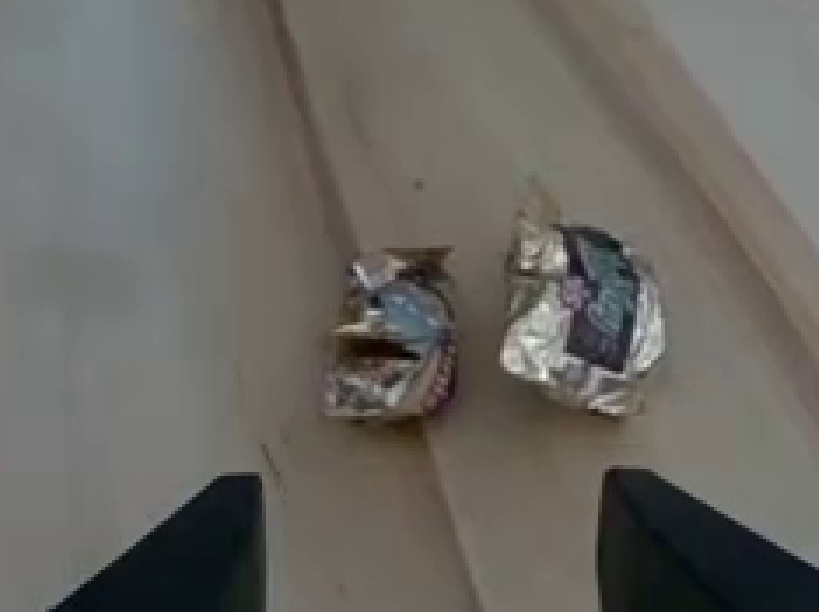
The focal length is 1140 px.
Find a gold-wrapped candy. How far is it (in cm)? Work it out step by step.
Pixel: (393, 368)
Endpoints: (392, 250), (392, 417)
Apparent size = 417 − 250 = 167 px
True size ≈ 3.5 cm
Distance = focal length × true size ÷ apparent size = 1140 × 3.5 ÷ 167 = 23.9 cm
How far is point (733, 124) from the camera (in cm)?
27.1
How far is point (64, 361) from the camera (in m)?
0.257
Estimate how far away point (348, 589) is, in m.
0.211
